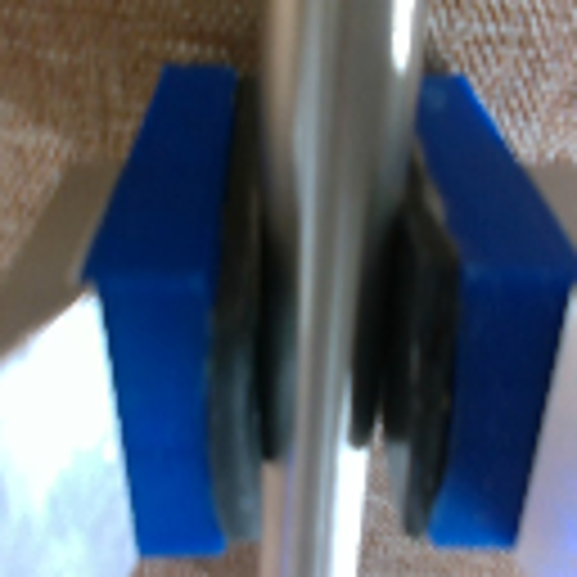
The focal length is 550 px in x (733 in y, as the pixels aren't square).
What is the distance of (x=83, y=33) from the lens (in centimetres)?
15.1

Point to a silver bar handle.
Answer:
(317, 137)
